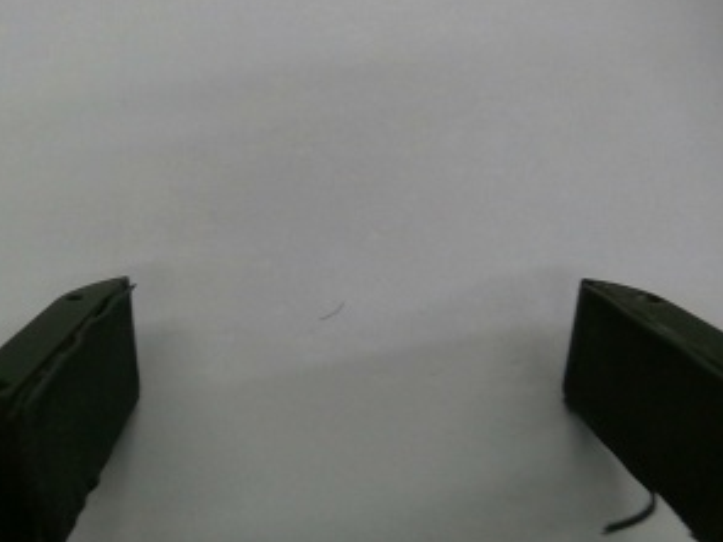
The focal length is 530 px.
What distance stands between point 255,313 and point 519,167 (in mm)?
72

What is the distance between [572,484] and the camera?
0.09m

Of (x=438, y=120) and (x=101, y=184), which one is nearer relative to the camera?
(x=101, y=184)

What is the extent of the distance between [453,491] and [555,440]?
2.2 centimetres

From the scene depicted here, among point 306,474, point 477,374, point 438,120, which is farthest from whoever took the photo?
point 438,120

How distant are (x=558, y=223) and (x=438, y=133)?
0.114 feet

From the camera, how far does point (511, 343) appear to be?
0.356ft

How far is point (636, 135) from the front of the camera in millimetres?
134

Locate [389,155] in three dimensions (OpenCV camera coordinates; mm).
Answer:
(6, -28, 128)

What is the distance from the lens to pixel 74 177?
10.8 centimetres

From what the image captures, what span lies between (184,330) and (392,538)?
52 millimetres

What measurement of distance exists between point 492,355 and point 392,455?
3.3 cm

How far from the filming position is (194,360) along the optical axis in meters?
0.09

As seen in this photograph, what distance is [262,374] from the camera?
9.7cm

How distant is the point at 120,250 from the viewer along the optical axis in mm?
101

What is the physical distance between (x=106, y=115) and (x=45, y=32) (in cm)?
3.4

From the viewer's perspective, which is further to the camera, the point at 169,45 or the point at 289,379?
the point at 169,45

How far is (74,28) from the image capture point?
0.445 ft

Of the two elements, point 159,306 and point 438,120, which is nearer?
point 159,306

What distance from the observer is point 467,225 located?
0.12 metres

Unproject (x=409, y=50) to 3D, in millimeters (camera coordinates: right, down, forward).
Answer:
(12, -57, 139)

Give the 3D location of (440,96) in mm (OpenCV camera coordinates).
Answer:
(19, -43, 135)

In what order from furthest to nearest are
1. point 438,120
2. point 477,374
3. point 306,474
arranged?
point 438,120 → point 477,374 → point 306,474
